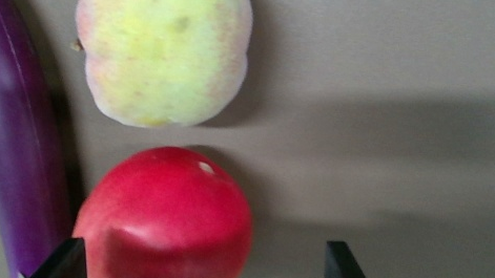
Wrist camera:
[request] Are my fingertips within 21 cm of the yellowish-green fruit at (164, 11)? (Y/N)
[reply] Y
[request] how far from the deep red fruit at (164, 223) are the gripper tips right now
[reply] 2 cm
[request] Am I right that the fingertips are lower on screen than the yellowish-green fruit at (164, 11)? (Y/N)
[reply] Y
